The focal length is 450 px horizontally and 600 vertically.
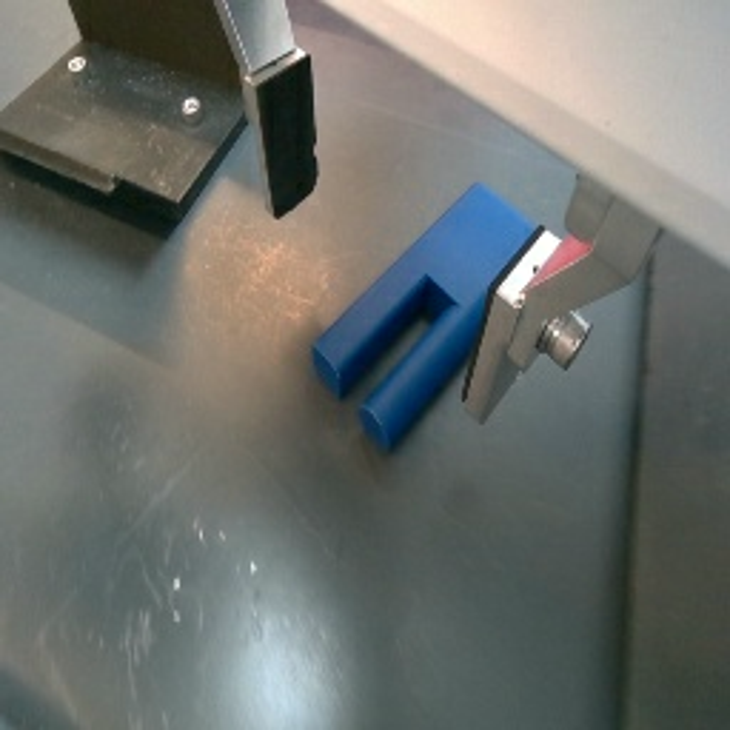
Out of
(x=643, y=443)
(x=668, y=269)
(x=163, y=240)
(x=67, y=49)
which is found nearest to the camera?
(x=643, y=443)

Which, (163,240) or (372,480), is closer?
(372,480)

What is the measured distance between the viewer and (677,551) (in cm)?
12.9

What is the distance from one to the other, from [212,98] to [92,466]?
161 mm

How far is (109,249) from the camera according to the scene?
0.203 m

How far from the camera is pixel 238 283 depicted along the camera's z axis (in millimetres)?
194

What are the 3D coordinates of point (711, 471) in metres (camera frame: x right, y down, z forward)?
(0.107, 0.024, 0.133)

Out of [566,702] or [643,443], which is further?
[643,443]

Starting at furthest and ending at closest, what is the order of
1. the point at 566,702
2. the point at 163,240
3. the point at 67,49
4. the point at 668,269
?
the point at 67,49, the point at 163,240, the point at 668,269, the point at 566,702

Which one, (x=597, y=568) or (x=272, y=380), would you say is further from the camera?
(x=272, y=380)

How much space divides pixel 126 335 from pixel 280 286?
0.213 feet

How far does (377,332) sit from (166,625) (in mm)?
101

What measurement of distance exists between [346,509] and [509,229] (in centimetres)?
11.1

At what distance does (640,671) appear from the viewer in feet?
0.400

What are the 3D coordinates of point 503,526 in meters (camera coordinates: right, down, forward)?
(0.050, 0.041, 0.150)

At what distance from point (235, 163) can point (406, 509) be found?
0.159 meters

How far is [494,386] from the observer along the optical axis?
0.127 m

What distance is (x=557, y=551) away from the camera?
0.146 metres

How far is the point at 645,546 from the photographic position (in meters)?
0.137

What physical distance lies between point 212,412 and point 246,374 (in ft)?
0.055

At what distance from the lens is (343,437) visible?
16.3cm

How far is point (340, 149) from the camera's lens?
23.4cm

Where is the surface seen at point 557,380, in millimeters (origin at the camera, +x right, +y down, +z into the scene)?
(79, 5, 175)
